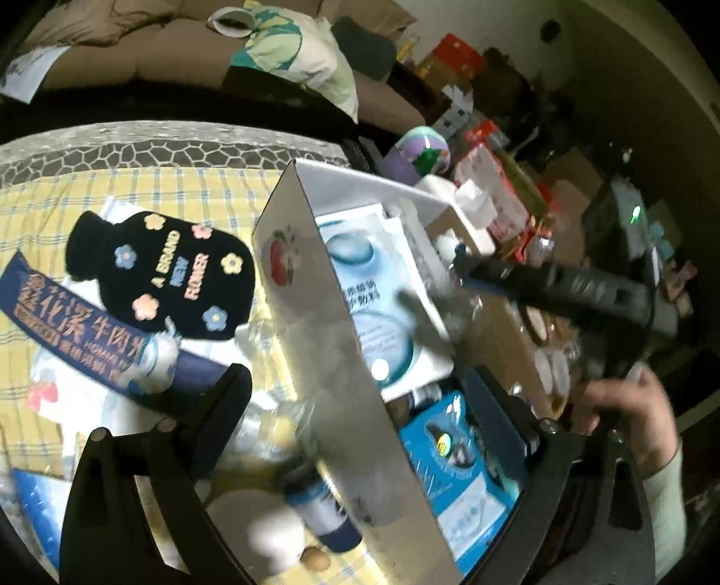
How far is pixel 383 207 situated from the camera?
31.4 cm

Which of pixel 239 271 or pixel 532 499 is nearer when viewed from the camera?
pixel 532 499

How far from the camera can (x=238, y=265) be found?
0.25 meters

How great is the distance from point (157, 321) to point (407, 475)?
20.4 centimetres

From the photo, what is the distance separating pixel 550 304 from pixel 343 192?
0.708ft

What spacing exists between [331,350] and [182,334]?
12.4 centimetres

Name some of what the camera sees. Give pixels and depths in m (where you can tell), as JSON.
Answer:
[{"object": "black flower-patterned pouch", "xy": [175, 270], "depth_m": 0.202}, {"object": "dark blue snack wrapper", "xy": [76, 333]}, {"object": "small dark bottle", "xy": [324, 509], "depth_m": 0.163}, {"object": "yellow checked tablecloth", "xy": [58, 212]}]

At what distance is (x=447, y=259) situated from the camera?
33.7cm

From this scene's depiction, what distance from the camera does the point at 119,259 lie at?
6.39 inches

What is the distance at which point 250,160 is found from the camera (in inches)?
13.47

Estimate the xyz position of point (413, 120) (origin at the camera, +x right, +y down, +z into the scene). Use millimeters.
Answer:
(251, -789, 1102)

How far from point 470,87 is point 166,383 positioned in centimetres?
231.3

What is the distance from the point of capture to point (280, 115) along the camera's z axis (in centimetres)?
76.9

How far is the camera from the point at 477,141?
0.55 meters

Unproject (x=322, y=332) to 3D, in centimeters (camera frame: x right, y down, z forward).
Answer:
(-2.4, 2.8, 18.7)

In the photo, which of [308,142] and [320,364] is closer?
[320,364]

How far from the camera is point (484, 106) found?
1684 mm
